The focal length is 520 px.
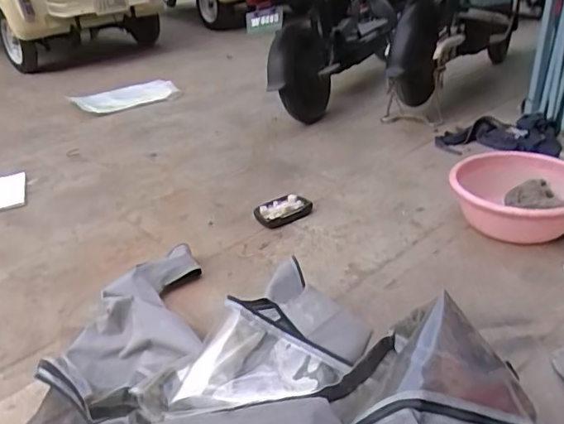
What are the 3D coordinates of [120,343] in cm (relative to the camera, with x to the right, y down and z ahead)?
(-32.8, 26.6, 106.2)

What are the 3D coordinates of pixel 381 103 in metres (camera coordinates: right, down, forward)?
(0.454, -0.496, 2.388)

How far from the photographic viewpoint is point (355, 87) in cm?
274.6

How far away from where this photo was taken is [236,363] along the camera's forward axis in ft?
2.79

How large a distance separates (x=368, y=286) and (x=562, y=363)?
428 mm

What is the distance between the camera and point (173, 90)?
2.86 m

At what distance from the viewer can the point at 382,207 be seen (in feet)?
5.21

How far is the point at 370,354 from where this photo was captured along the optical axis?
0.75m

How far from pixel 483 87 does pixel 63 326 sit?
7.564ft

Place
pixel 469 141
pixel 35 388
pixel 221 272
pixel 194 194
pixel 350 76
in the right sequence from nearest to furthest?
pixel 35 388 < pixel 221 272 < pixel 194 194 < pixel 469 141 < pixel 350 76

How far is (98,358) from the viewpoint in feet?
3.43

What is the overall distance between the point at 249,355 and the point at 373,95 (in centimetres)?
193.0

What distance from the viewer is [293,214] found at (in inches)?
61.24

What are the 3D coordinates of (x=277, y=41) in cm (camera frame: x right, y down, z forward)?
(-2.0, -73.6, 226.8)

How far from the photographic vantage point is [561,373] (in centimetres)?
95.2

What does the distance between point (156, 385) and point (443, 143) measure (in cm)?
152.3

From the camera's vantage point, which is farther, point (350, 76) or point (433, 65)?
point (350, 76)

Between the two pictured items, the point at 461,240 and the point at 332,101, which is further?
the point at 332,101

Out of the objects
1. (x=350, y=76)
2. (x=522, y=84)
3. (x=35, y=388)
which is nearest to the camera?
(x=35, y=388)

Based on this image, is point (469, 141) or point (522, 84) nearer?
point (469, 141)

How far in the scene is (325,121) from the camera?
92.29 inches

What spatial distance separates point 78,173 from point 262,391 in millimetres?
1538

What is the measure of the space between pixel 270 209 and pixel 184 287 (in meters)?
0.41
